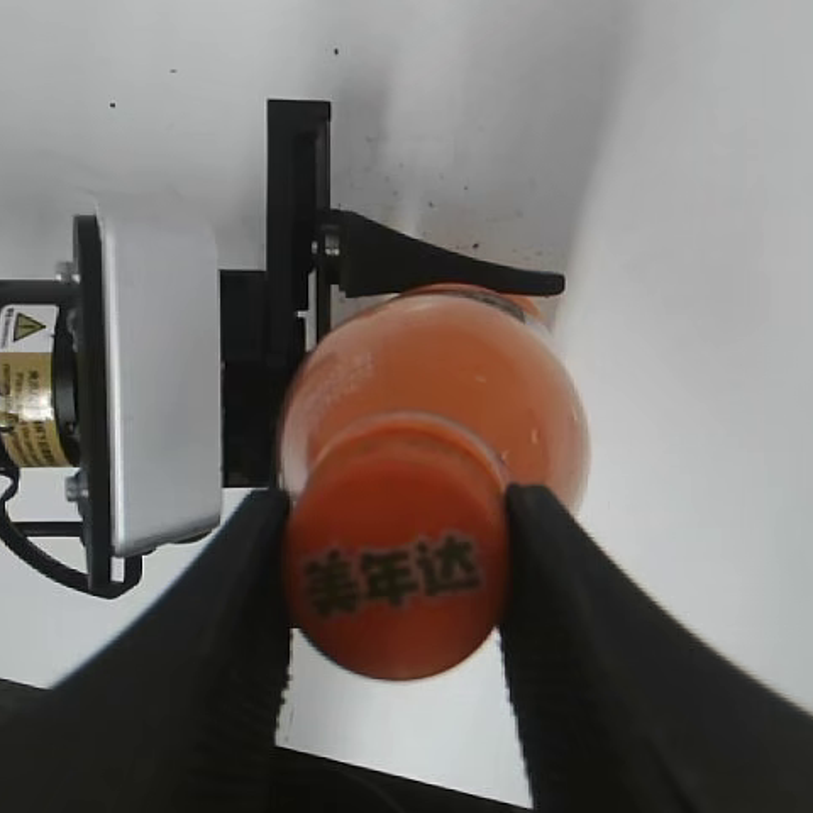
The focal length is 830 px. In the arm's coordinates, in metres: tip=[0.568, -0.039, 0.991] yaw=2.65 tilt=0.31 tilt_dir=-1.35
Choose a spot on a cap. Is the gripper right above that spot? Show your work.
Cap: pixel (397, 568)
Where the gripper would land: (401, 548)
Gap right in the image ≈ 0.004 m
Gap up in the image ≈ 0.007 m (measured in the arm's xy plane; from this camera angle, the point appears below the landing spot)
Image right, in the arm's axes = (cos(yaw), sin(yaw)) = (cos(2.65), sin(2.65)) = (-0.882, 0.472)
Image up, in the arm's axes = (-sin(yaw), cos(yaw)) = (-0.472, -0.882)
Move = gap right × image right + gap up × image up = 0.004 × (-0.882, 0.472) + 0.007 × (-0.472, -0.882) = (-0.007, -0.004) m
New position = tip + move = (0.568, -0.039) + (-0.007, -0.004) = (0.561, -0.043) m
Distance to move = √((-0.007)² + (-0.004)²) = 0.008 m
Lined up (within 0.02 m)? 0.008 < 0.02, so yes
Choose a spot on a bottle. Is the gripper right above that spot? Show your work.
Bottle: pixel (524, 409)
Where the gripper would land: (401, 548)
Gap right in the image ≈ 0.017 m
Gap up in the image ≈ 0.016 m
Image right, in the arm's axes = (cos(yaw), sin(yaw)) = (cos(2.65), sin(2.65)) = (-0.882, 0.472)
Image up, in the arm's axes = (-sin(yaw), cos(yaw)) = (-0.472, -0.882)
Move = gap right × image right + gap up × image up = 0.017 × (-0.882, 0.472) + 0.016 × (-0.472, -0.882) = (-0.023, -0.006) m
New position = tip + move = (0.568, -0.039) + (-0.023, -0.006) = (0.545, -0.045) m
Distance to move = √((-0.023)² + (-0.006)²) = 0.024 m
Lined up (within 0.02 m)? 0.024 ≥ 0.02, so no
